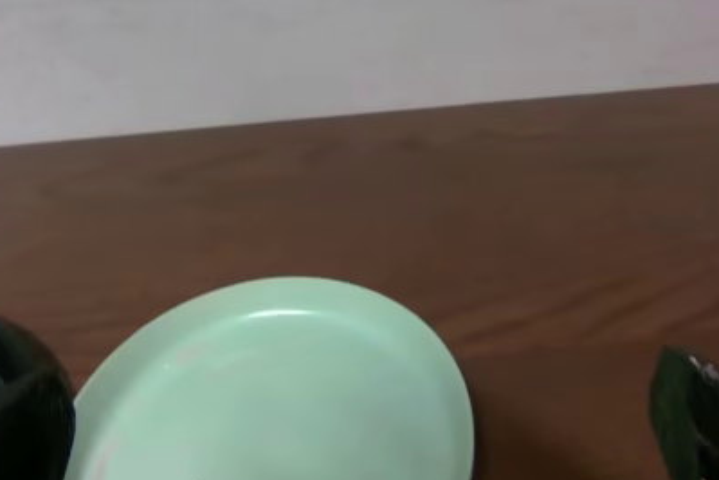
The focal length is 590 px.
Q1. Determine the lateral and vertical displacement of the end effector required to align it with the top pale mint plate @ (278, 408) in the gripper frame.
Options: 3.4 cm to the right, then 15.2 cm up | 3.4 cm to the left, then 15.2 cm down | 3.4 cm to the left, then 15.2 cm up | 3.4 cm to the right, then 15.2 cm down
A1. 3.4 cm to the left, then 15.2 cm down

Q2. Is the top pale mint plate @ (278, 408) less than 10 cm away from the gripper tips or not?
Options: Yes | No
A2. No

